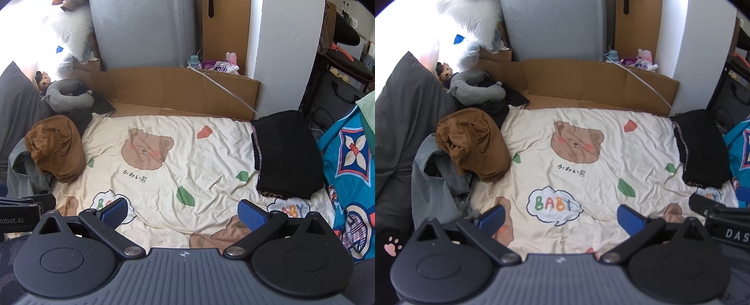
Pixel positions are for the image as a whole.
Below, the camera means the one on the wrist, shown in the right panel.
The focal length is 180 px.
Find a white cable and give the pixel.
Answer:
(649, 85)

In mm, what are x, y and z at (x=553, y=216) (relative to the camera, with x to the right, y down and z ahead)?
(-21, 160, 481)

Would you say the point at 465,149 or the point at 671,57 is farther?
the point at 671,57

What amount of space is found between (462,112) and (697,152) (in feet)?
3.00

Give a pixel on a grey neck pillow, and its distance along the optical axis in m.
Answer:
(476, 88), 0.634 m

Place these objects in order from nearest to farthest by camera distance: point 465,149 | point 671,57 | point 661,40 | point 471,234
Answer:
point 471,234
point 465,149
point 671,57
point 661,40

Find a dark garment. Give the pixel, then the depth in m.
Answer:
(497,108), 0.677 m

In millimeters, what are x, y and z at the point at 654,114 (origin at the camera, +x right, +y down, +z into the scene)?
(447, -225, 708)

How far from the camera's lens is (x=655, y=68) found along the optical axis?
587mm

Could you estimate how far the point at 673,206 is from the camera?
0.45 m

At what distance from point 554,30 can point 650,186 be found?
0.74 meters

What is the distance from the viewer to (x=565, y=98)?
835 mm

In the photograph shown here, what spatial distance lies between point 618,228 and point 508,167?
426 millimetres

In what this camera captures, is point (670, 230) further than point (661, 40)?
No

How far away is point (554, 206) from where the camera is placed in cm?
49.8

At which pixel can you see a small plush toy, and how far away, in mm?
(444, 72), 602 mm

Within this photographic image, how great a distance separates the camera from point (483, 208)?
52.0cm

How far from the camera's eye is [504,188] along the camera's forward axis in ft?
1.82

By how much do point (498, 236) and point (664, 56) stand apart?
100.2 centimetres

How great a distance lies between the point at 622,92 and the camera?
715mm

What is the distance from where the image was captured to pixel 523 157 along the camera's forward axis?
622mm

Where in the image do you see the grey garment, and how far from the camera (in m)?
[434, 185], 0.454 m

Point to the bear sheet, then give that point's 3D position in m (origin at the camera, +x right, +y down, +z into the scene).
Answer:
[609,150], at (0.175, -0.039, 0.596)
